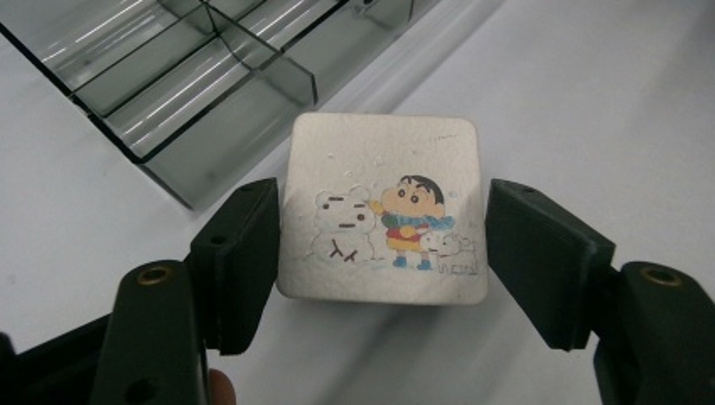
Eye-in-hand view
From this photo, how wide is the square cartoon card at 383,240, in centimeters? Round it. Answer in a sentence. The square cartoon card at 383,240 is roughly 5 centimeters across.
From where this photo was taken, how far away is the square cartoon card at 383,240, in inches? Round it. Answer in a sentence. The square cartoon card at 383,240 appears at a camera distance of 4 inches.
